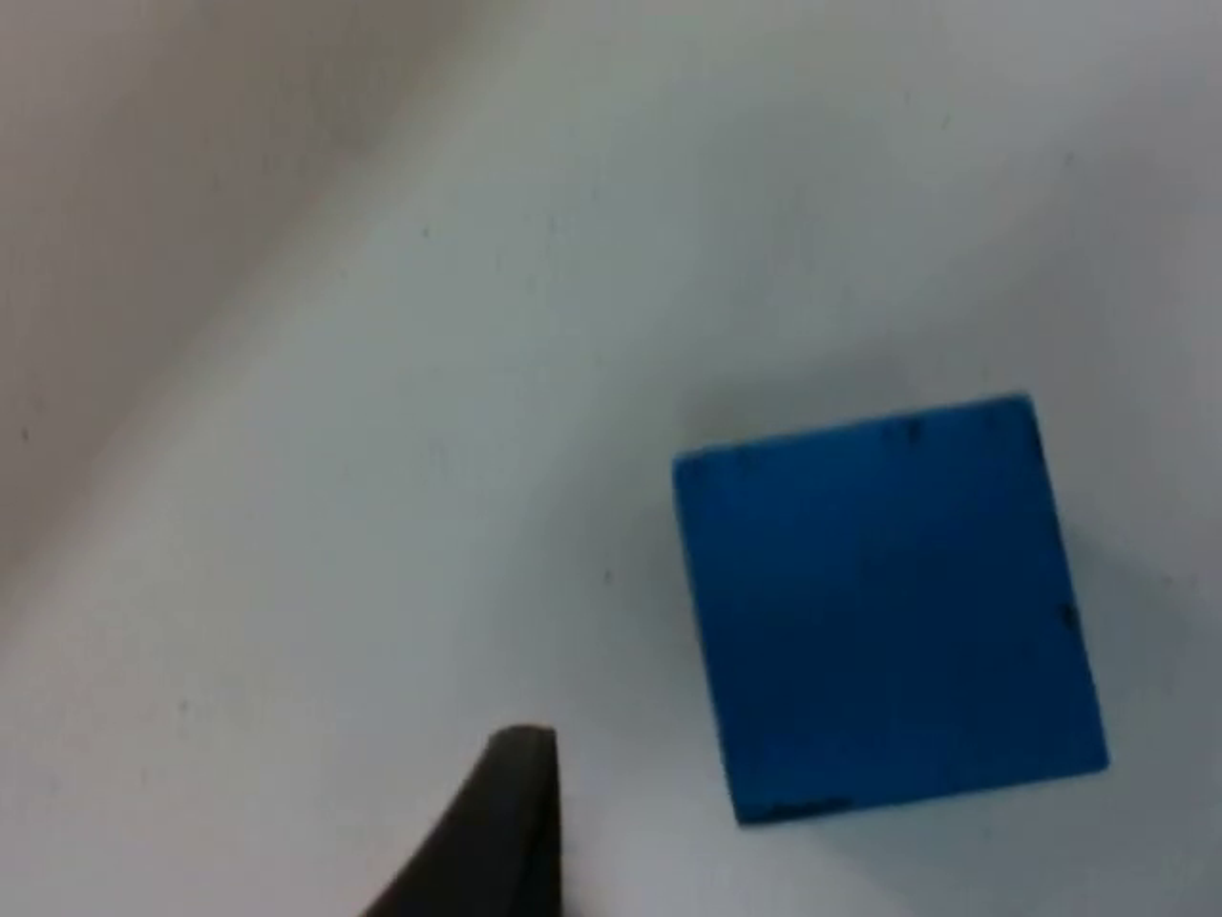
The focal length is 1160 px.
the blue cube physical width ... 5.0 cm
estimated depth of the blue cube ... 15.8 cm
